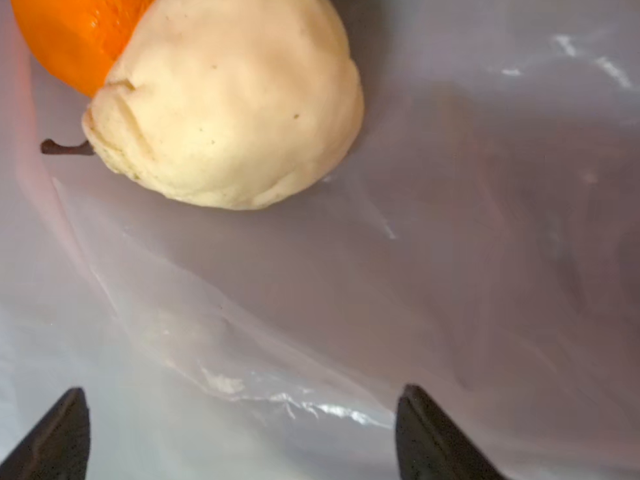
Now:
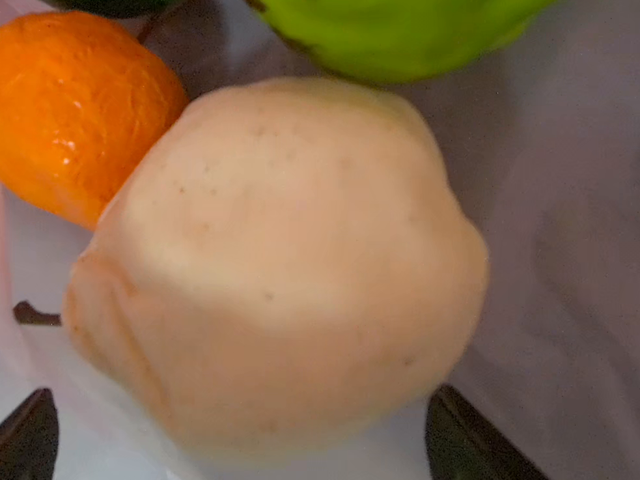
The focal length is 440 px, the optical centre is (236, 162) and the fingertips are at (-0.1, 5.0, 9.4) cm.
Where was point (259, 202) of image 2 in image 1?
[213, 18]
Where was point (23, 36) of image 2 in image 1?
out of view
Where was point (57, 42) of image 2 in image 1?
out of view
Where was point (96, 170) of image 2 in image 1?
[112, 35]
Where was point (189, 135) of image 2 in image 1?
out of view
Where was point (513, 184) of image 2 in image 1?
[394, 71]
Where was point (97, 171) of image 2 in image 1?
[112, 36]
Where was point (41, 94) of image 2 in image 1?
out of view
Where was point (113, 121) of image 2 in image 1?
[126, 1]
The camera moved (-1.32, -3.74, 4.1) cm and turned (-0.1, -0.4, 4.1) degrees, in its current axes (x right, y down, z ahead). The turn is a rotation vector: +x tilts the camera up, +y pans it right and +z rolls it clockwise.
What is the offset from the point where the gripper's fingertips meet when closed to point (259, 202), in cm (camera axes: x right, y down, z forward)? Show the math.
Same point in image 1: (213, 18)
Lens distortion: small, but non-square pixels can throw off triangulation
Estimated depth ≈ 7.0 cm
Right of the camera = (x - centre x) · depth / focal length = (259 - 236) · 7.0 / 440 = 0.4 cm
Down from the camera = (y - centre y) · depth / focal length = (202 - 162) · 7.0 / 440 = 0.6 cm
Offset = (right, down, depth) - fingertips = (0.4, 0.6, 7.0) - (-0.1, 5.0, 9.4) = (0.5, -4.4, -2.4) cm
Between the fingers? no
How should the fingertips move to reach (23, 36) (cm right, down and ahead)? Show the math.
Same point in image 1: out of view, so can't triangulate
Estimated depth ≈ 10.3 cm
Right of the camera ≈ -5.0 cm
Down from the camera ≈ -2.8 cm
Offset = (right, down, depth) - fingertips = (-5.0, -2.8, 10.3) - (-0.1, 5.0, 9.4) = (-4.9, -7.8, 0.9) cm
Between the fingers? no
